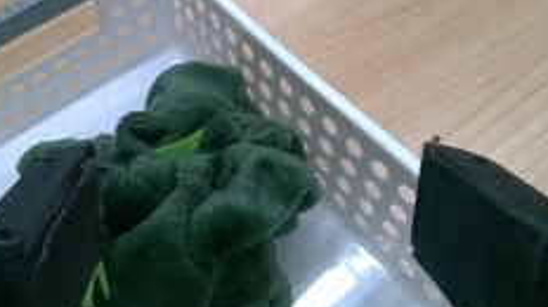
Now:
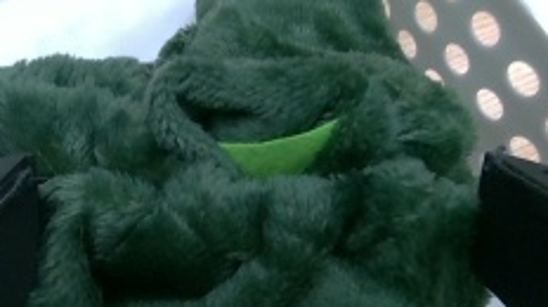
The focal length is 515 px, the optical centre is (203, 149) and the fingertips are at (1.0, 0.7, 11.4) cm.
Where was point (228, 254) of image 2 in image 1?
[161, 187]
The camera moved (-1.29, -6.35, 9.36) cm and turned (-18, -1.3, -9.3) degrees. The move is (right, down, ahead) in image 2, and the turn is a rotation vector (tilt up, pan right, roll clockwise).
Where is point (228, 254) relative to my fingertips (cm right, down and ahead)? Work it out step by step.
In image 1: (161, 187)
Lens distortion: small
With the camera's turn undone = (161, 187) rotated by (18, 1.3, 9.3) degrees = (179, 17)
Shift in y = 17 - 254 = -237 px
Pixels from centre = 17 - 149 = -132 px
Depth = (focal length * move down - pixels from centre * move ahead) / shift = (515 * (-6.35) - (-132) * 9.36) / (-237) = (-3270.25 - (-1235.52)) / (-237) = -2034.73 / (-237) = 8.6 cm
Right of the camera = (x - centre x) * depth / focal length = (228 - 203) * 8.6 / 515 = 0.4 cm
Down from the camera = (y - centre y) * depth / focal length = (254 - 149) * 8.6 / 515 = 1.8 cm
Offset = (right, down, depth) - fingertips = (0.4, 1.8, 8.6) - (1.0, 0.7, 11.4) = (-0.6, 1.1, -2.8) cm
Between the fingers? maybe
